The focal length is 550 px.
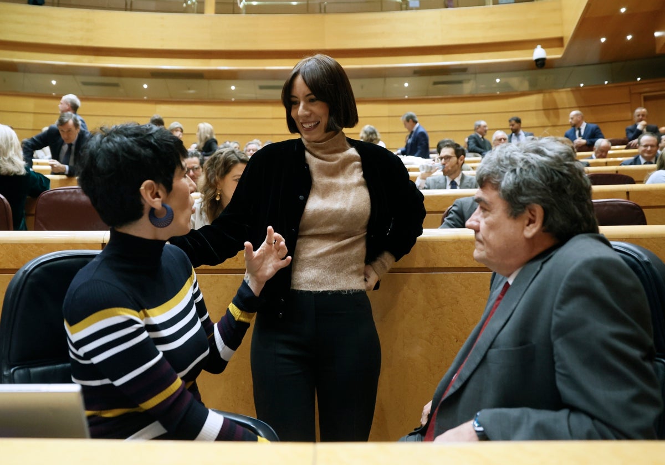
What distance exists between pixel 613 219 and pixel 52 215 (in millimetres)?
2616

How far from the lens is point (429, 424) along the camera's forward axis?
117 centimetres

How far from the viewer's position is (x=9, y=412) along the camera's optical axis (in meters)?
0.62

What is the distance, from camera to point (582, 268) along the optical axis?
869 mm

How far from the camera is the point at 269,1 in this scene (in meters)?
10.7

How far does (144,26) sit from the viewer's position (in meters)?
10.2

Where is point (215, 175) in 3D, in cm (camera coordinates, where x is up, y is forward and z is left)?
(26, 253, 54)

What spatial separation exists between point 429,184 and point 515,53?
23.1 feet

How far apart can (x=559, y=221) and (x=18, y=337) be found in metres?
1.04

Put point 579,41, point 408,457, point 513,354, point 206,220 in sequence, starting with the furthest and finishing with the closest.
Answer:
point 579,41, point 206,220, point 513,354, point 408,457

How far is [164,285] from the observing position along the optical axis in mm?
1059

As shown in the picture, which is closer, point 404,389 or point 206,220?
point 404,389

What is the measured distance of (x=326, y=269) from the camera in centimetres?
141

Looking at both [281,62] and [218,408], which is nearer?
[218,408]

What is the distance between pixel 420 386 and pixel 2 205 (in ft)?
6.83

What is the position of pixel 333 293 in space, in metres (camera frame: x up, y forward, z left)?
(-0.16, 1.39, 0.00)

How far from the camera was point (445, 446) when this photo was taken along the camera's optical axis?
514 mm

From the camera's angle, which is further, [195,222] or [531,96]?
[531,96]

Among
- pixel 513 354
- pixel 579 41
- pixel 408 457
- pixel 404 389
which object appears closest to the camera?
pixel 408 457

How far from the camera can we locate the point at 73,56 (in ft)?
33.0

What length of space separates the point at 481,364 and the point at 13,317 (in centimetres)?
88

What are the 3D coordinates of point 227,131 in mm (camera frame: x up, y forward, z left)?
(1952, 10570, 2027)

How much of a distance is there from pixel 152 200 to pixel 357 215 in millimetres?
588
